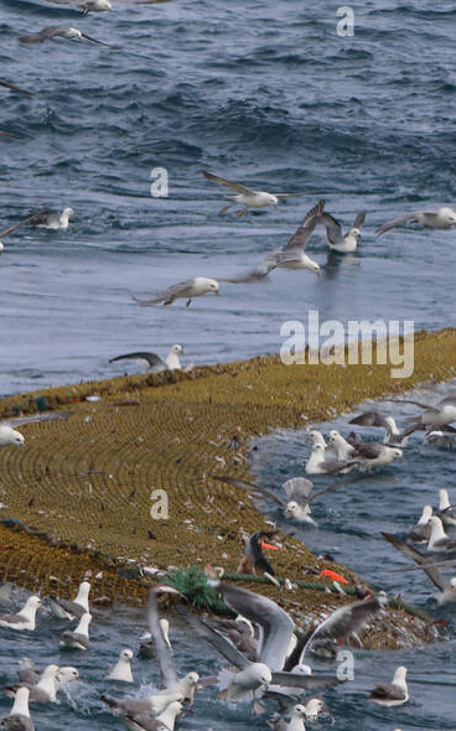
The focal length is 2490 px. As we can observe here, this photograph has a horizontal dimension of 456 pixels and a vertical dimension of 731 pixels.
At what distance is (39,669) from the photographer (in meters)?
20.5

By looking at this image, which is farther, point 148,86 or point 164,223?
point 148,86

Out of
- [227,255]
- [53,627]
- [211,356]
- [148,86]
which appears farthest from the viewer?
[148,86]

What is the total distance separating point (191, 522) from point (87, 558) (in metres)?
1.37

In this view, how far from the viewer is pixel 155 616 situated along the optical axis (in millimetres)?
19131

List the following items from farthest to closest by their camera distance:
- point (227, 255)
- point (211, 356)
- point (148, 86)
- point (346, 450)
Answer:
point (148, 86) → point (227, 255) → point (211, 356) → point (346, 450)

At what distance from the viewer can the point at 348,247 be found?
36.9m

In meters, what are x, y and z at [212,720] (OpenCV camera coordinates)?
(-0.12, 2.84, 19.91)

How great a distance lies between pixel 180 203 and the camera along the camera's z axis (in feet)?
137

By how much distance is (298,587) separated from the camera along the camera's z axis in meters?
22.1

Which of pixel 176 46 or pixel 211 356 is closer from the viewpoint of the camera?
pixel 211 356

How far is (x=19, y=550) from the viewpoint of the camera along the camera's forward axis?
22.6 meters

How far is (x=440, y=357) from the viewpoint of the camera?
30337 millimetres

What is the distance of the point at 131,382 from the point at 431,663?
24.5ft

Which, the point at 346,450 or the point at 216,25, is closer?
the point at 346,450

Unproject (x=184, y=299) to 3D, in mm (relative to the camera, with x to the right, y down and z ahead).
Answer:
(-595, -899, 33866)

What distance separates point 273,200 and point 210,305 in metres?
2.73

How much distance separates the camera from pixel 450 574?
74.8 ft

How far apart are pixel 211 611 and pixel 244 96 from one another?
2957cm

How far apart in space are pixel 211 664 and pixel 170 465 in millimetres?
4230

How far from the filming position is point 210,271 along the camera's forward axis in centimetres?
3636

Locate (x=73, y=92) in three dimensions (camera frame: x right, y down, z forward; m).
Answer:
(-3.10, -5.49, 50.36)

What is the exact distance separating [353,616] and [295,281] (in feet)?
55.6
